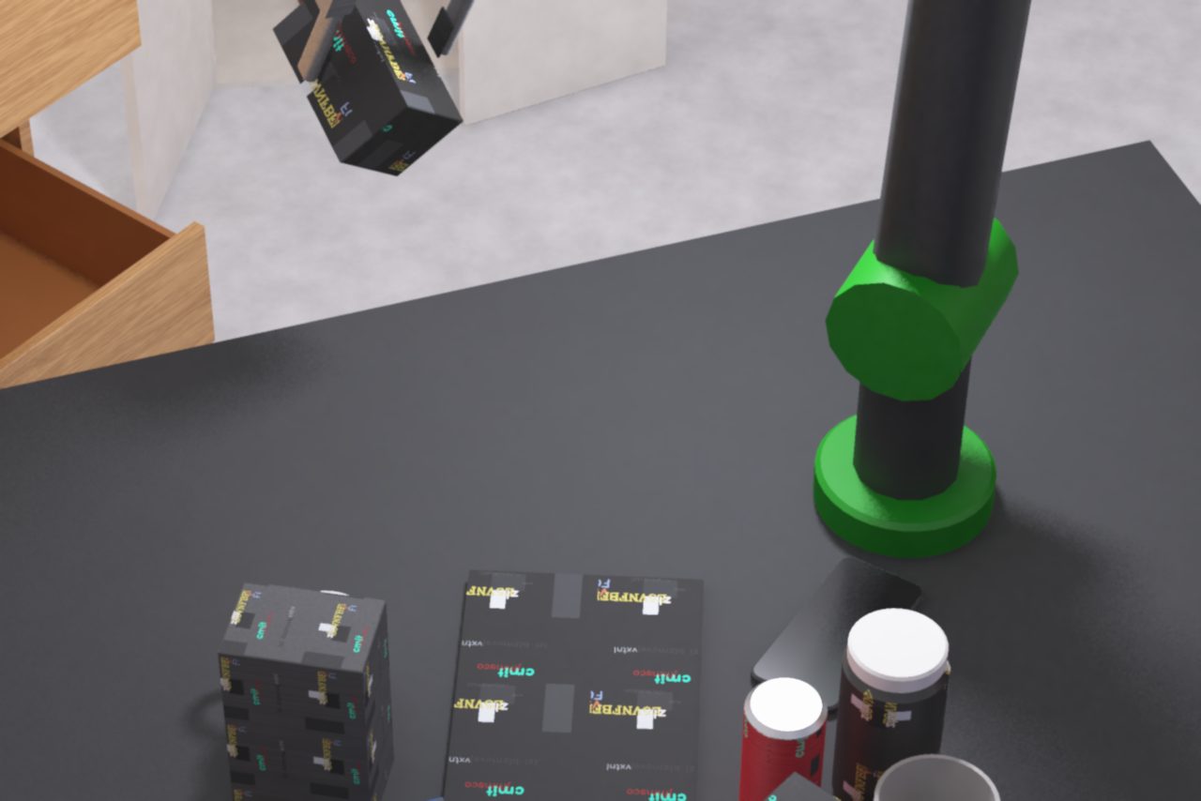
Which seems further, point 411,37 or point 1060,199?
point 1060,199

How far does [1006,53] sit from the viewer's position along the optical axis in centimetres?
206.7

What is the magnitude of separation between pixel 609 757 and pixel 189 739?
0.29m

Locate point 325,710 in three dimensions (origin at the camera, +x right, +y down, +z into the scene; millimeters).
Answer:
(-177, 199, 2062)

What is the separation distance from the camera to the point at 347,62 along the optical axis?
2330 mm

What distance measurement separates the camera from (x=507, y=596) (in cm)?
228.9

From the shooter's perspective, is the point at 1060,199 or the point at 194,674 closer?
the point at 194,674

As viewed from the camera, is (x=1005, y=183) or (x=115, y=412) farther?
(x=1005, y=183)

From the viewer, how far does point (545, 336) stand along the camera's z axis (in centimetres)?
251.4

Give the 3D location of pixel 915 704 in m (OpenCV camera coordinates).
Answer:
(0.203, 0.196, 2.062)

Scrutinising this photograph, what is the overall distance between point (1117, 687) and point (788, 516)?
28.0 centimetres

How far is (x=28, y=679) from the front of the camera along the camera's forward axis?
2236mm

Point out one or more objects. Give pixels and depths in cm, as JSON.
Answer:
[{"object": "box", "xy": [307, 696], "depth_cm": 205.7}]

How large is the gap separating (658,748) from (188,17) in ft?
5.60

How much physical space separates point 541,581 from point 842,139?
1.56 metres

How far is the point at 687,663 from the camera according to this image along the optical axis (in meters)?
2.24

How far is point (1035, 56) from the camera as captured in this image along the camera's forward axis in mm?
3885

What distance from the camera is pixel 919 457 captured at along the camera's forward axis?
7.547 feet
